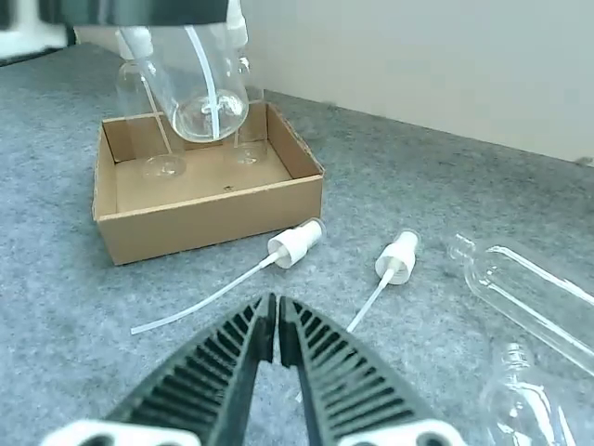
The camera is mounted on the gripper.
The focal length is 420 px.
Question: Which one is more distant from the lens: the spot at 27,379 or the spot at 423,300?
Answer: The spot at 423,300

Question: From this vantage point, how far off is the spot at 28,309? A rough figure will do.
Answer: About 26 cm

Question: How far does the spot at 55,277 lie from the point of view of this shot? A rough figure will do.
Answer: About 28 cm

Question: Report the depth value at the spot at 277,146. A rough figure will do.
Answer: About 40 cm

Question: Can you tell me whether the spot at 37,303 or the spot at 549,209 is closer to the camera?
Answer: The spot at 37,303

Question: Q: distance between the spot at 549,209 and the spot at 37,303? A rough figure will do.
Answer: About 38 cm

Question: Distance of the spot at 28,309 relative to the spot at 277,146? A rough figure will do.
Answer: About 24 cm

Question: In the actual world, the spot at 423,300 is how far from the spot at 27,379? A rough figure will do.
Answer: About 23 cm

